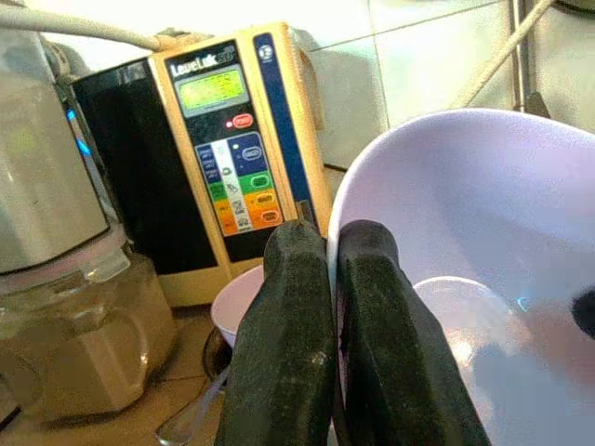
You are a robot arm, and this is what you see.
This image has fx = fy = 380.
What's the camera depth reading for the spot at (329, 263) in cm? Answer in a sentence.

It's roughly 9.0 cm from the lens.

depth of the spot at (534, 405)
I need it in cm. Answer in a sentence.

It's 14.5 cm away.

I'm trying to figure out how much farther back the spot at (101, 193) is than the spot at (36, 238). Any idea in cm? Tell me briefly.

Roughly 13.4 cm farther from the camera.

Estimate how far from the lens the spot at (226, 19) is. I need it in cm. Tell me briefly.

Looks like 49.4 cm.

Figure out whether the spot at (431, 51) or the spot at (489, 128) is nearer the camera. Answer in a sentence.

I'd say the spot at (489, 128).

